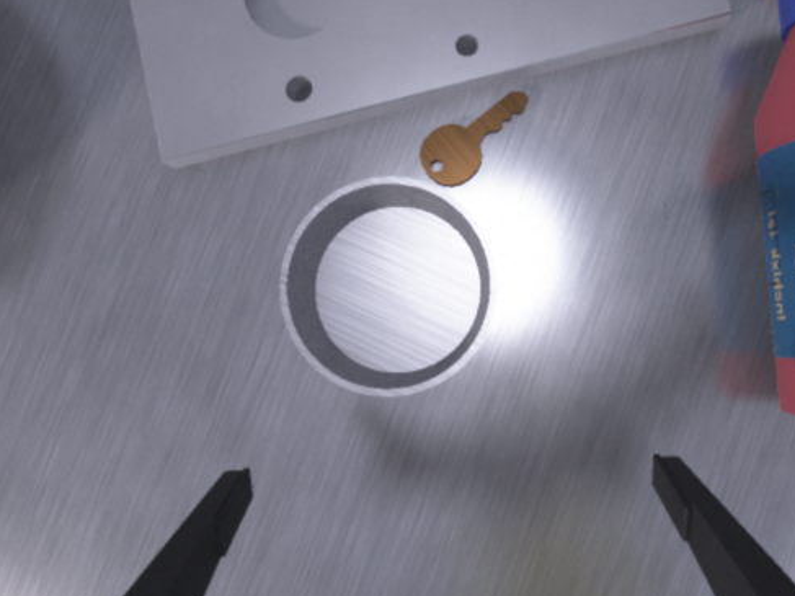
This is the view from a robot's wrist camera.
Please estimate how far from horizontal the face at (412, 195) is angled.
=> 78 degrees
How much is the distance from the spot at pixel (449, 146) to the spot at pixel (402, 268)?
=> 1.7 inches
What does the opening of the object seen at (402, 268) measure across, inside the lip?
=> 2.4 inches
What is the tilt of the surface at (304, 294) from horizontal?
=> 77 degrees
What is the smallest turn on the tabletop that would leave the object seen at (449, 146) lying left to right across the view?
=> 47 degrees
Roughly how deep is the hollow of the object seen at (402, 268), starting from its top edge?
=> 0.7 inches
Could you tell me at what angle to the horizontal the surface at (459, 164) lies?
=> 0 degrees
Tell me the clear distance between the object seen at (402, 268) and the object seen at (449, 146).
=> 0.3 inches
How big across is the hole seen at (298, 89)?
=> 0.3 inches
